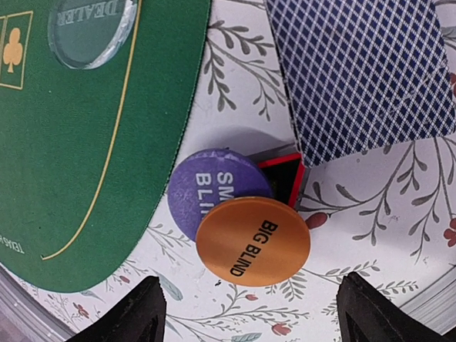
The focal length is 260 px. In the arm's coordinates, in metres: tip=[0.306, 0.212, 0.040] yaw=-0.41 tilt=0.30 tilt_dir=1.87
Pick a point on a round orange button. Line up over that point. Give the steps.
Round orange button: pixel (252, 238)
Where the gripper would land: (257, 268)
Gap right in the image ≈ -0.002 m
Gap up in the image ≈ 0.017 m
Image right, in the arm's axes = (cos(yaw), sin(yaw)) = (cos(-0.41), sin(-0.41)) = (0.917, -0.399)
Image up, in the arm's axes = (-sin(yaw), cos(yaw)) = (0.399, 0.917)
Move = gap right * image right + gap up * image up = -0.002 * (0.917, -0.399) + 0.017 * (0.399, 0.917) = (0.005, 0.016) m
New position = tip + move = (0.306, 0.212) + (0.005, 0.016) = (0.311, 0.228) m
Length of the move = sqrt(0.005^2 + 0.016^2) = 0.017 m
Lined up already (within 0.02 m)? 0.017 < 0.02, so yes
